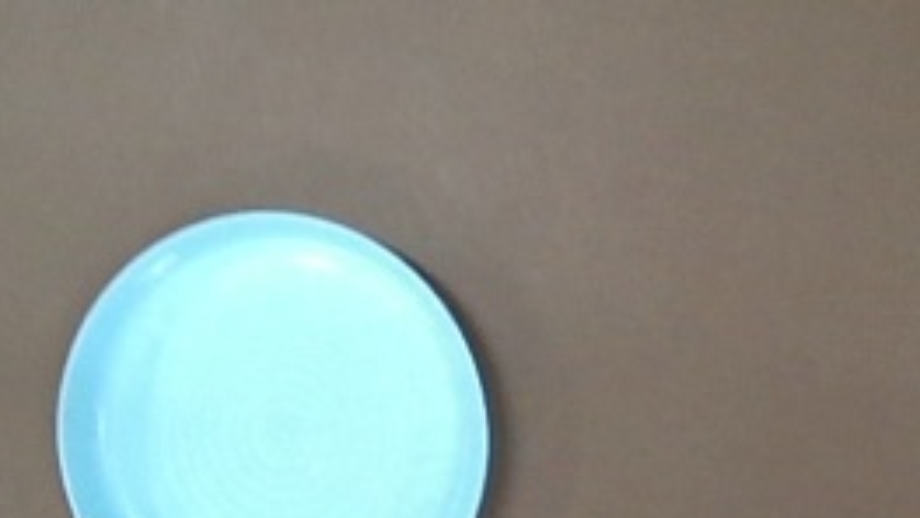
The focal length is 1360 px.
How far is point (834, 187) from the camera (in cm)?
54.5
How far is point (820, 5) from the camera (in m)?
0.540
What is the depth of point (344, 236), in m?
0.551
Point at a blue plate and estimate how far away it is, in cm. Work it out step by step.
Position in the image: (278, 488)
Opposite edges: (57, 435), (491, 435)
Span in the image = 491 - 57 = 434 px
True span ≈ 18.6 cm
Depth = focal length · true span / span in the image = 1360 · 18.6 / 434 = 58.3 cm
